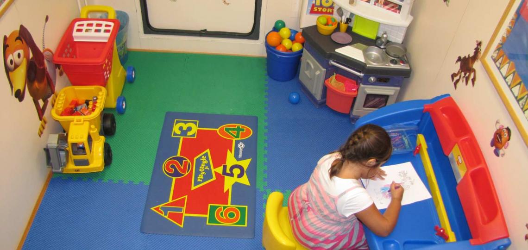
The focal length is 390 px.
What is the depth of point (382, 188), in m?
1.977
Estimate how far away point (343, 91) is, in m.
3.271
